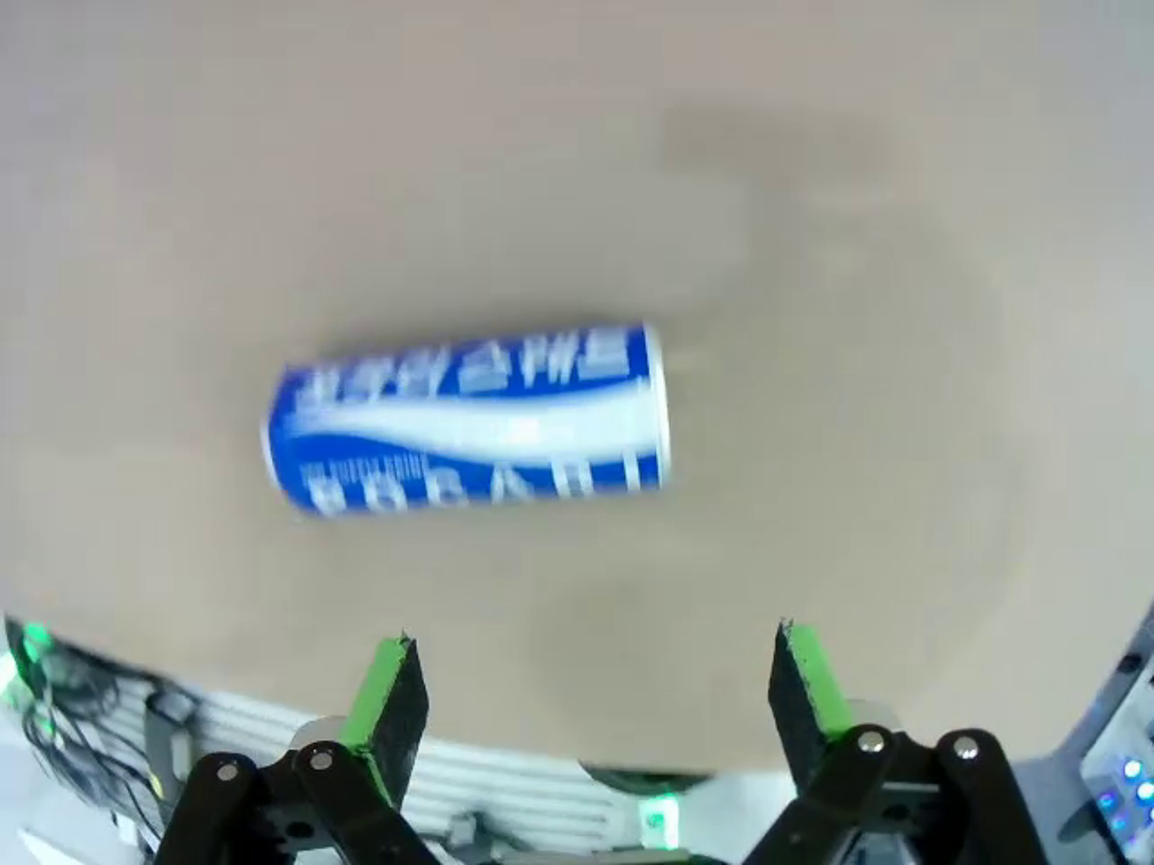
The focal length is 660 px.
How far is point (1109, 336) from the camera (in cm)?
22.2
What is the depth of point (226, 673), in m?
0.32
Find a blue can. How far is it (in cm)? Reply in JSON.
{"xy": [538, 415], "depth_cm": 19.8}
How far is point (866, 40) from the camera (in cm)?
19.0
